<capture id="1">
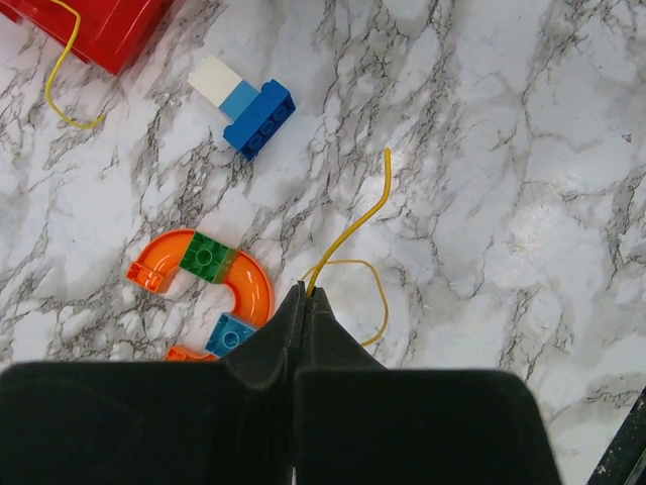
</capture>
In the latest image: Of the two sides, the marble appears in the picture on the right.
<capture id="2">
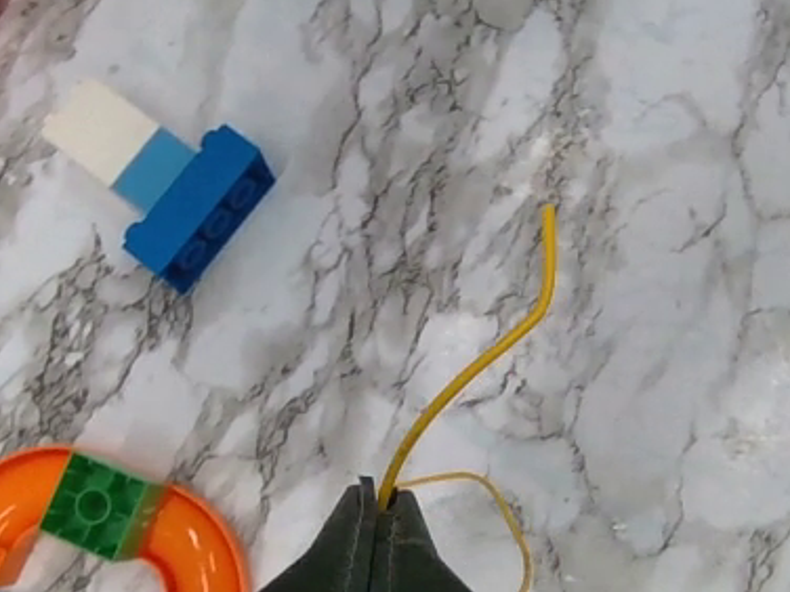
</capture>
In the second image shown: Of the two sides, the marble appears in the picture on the right.
